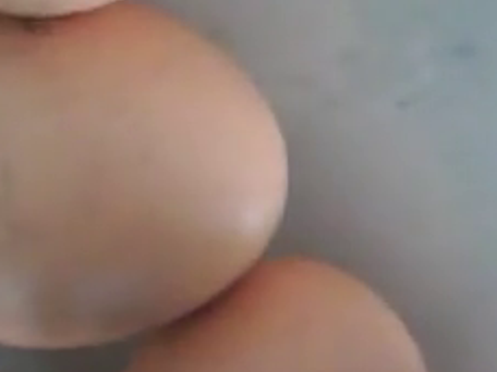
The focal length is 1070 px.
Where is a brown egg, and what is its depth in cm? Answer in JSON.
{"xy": [49, 181], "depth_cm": 10.5}
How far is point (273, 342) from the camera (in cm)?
11.8
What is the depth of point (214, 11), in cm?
14.1
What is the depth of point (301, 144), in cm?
14.8
